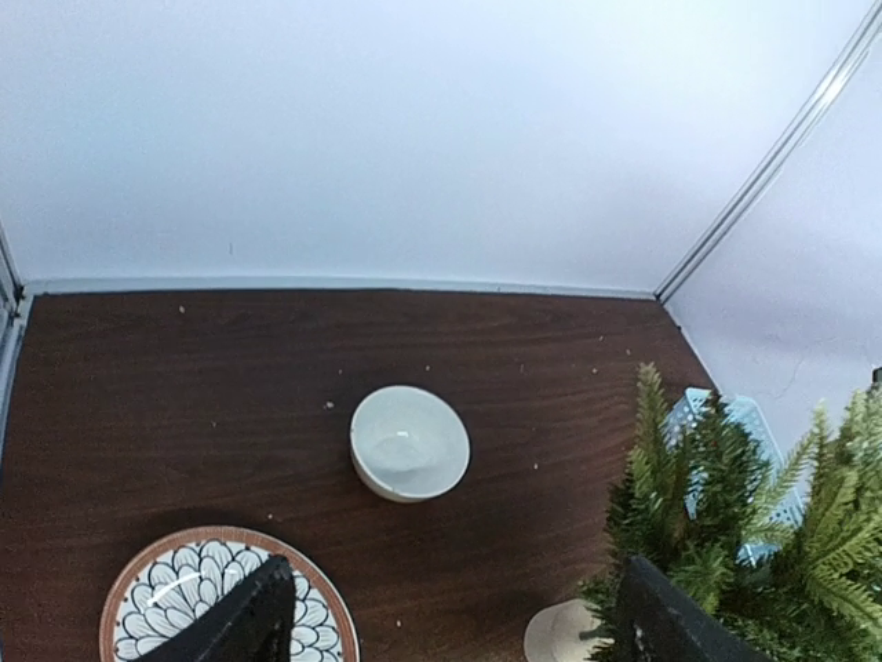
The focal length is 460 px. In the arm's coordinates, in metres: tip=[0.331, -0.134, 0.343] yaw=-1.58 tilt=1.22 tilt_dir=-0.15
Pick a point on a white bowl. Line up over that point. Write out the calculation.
White bowl: at (409, 443)
Where the gripper would land: below the image
Gap right in the image ≈ 0.063 m
Gap up in the image ≈ 0.232 m
Image right, in the arm's axes = (cos(yaw), sin(yaw)) = (cos(-1.58), sin(-1.58)) = (-0.009, -1.000)
Image up, in the arm's axes = (-sin(yaw), cos(yaw)) = (1.000, -0.009)
Move = gap right · image right + gap up · image up = 0.063 · (-0.009, -1.000) + 0.232 · (1.000, -0.009) = (0.231, -0.065) m
Goal = tip + move = (0.331, -0.134) + (0.231, -0.065) = (0.562, -0.199) m
Length of the move = √(0.231² + (-0.065)²) = 0.240 m
Lined up already (within 0.02 m)? 0.240 ≥ 0.02, so no
